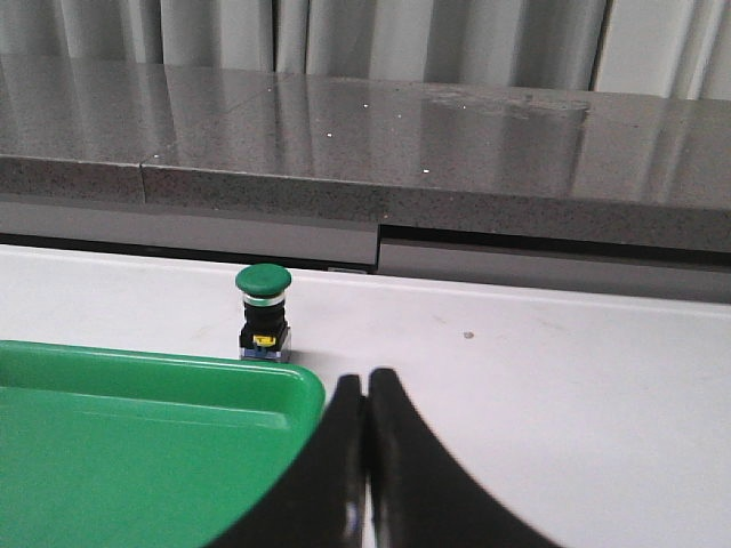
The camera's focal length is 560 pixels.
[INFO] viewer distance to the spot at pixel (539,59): 1002 mm.
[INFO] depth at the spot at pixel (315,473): 77 mm.
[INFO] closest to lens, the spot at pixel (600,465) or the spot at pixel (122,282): The spot at pixel (600,465).
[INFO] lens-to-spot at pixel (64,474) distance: 321 mm.
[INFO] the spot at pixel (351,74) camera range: 1024 mm.
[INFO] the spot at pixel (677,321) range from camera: 504 mm.
